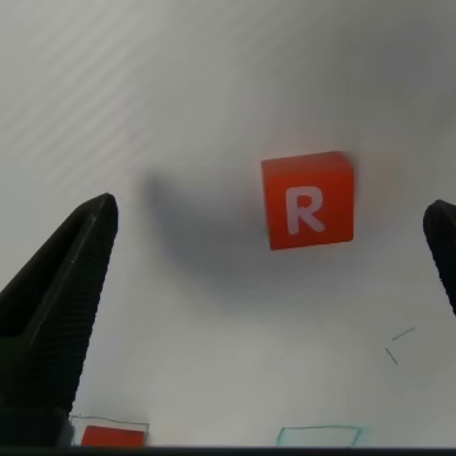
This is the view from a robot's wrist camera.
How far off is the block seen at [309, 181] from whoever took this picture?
It's about 13.3 centimeters away.
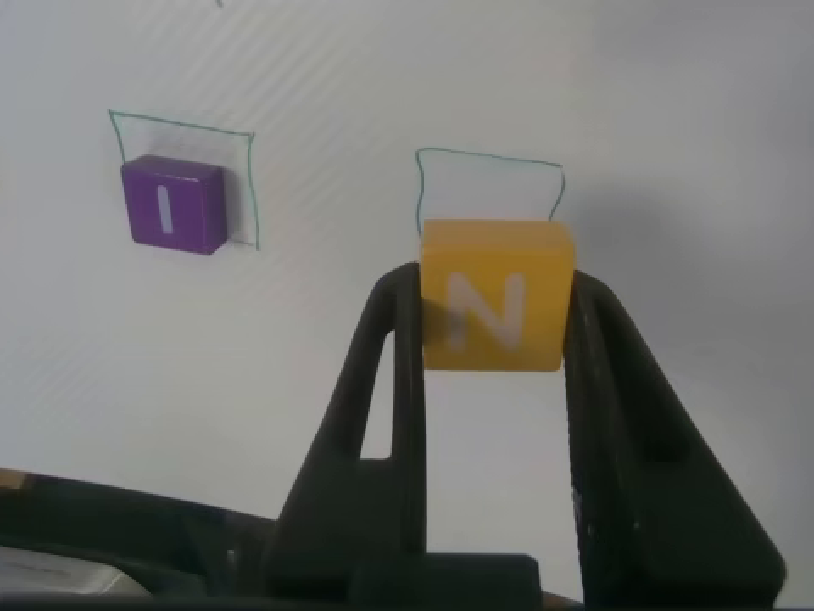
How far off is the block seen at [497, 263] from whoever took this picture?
It's about 10.8 centimeters away.
